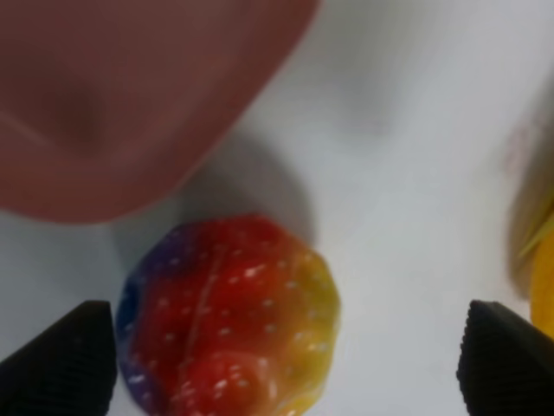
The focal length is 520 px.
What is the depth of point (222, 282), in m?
0.130
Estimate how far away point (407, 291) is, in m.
0.179
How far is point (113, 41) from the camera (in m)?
0.145
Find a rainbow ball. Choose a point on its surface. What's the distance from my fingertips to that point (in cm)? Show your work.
Where the fingertips would meet: pixel (295, 345), depth: about 12.0 cm
Rainbow ball: pixel (227, 316), depth: about 12.8 cm
Ahead = object depth - fingertip depth = 12.8 - 12.0 = 0.8 cm
Right of the fingertips: about -1.6 cm
Down from the fingertips: about -0.5 cm
Distance = sqrt(ahead^2 + right^2 + down^2) = sqrt(0.8^2 + (-1.6)^2 + (-0.5)^2) = 1.9 cm
